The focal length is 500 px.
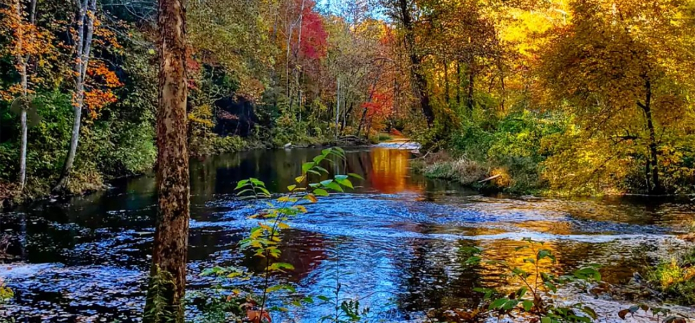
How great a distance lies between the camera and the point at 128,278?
7.52 m

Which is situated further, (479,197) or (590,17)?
(479,197)

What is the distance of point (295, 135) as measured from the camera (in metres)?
43.1

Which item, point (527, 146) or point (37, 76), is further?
point (527, 146)

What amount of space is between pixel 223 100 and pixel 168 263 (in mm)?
35024

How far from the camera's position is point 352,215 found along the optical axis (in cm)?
1252

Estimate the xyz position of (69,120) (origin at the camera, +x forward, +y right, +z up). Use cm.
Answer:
(1591, -881, 129)

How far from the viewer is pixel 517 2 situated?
20516 millimetres

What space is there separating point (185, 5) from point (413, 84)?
17.6 m

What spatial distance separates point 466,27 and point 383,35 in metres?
4.24

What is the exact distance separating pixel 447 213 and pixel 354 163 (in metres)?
14.7

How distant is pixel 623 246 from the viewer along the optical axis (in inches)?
348

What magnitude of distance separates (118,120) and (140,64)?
2718 mm

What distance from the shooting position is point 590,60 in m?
9.81

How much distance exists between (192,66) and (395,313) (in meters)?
20.0

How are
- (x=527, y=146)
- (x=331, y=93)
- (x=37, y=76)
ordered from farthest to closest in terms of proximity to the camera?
(x=331, y=93), (x=527, y=146), (x=37, y=76)

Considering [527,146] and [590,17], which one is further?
[527,146]

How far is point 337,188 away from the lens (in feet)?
9.39

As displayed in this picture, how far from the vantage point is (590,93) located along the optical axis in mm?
10508

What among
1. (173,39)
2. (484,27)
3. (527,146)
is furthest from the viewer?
(484,27)

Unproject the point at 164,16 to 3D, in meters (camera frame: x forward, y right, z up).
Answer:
(4.19, -1.53, 1.21)

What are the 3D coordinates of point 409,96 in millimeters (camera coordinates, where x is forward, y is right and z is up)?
(22109, 2742, 2886)

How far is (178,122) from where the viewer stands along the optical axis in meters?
4.20
